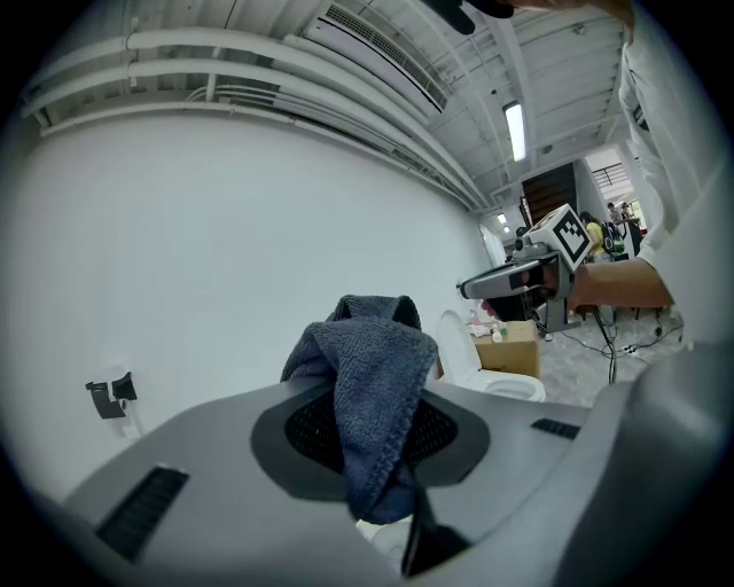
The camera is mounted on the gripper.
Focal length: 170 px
est. distance the dark blue cloth at 365,380 to the spot at 437,154 (centimetres):
229
est. distance the spot at 400,164 to the spot at 455,222 (centimetres):
145
est. distance the spot at 371,335 to the spot at 215,321 (centimetres):
75
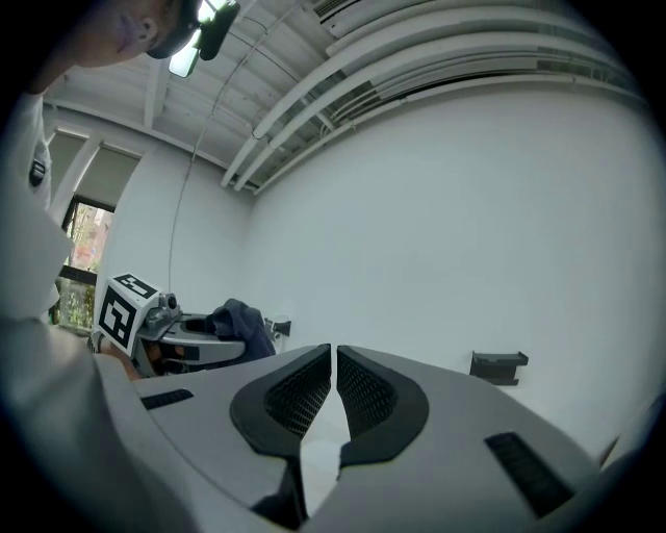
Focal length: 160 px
est. distance the spot at 347,130 to the cloth at 240,325 (centimetres):
148
est. distance the spot at 228,194 to the spot at 446,208 (centimetres):
214
est. distance the spot at 373,158 to the spot at 308,166 (centimetres):
67
